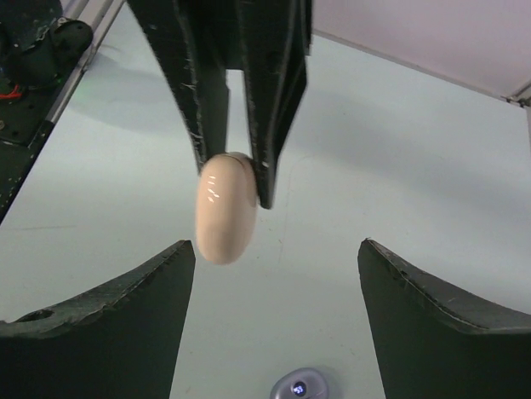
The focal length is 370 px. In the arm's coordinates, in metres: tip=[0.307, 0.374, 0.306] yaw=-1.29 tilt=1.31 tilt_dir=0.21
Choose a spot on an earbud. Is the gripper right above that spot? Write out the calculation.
Earbud: pixel (227, 205)
Spot straight below the gripper: (207, 323)
Gap right in the picture: about -0.020 m (as if seen from straight overhead; perspective puts the point's pixel right of the landing spot)
Gap up in the picture: about 0.021 m
Picture right, in the arm's axes = (cos(yaw), sin(yaw)) = (cos(-1.29), sin(-1.29)) = (0.277, -0.961)
Picture up, in the arm's axes = (-sin(yaw), cos(yaw)) = (0.961, 0.277)
Move = gap right * picture right + gap up * picture up = -0.020 * (0.277, -0.961) + 0.021 * (0.961, 0.277) = (0.015, 0.025) m
New position = tip + move = (0.307, 0.374) + (0.015, 0.025) = (0.322, 0.399) m
Length of the move = sqrt(0.015^2 + 0.025^2) = 0.029 m
Lined up (within 0.02 m)? 0.029 >= 0.02, so no
